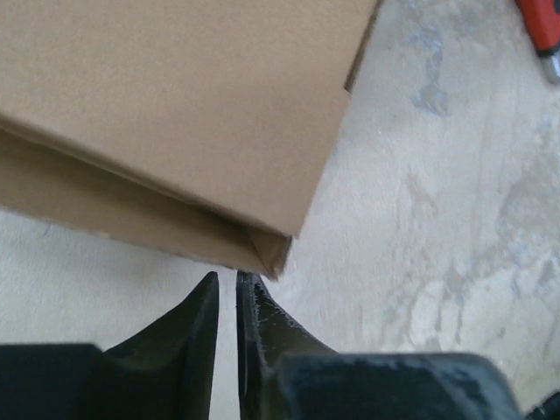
Operator: How far must I push the gripper forward so the fingertips line up with the red-handled wrench at 549,21? A rough figure will do. Don't use digits.
Robot: Nineteen centimetres.
Operator: Does the red-handled wrench at 549,21 lie on the left-hand or right-hand side of the gripper?
Robot: Right.
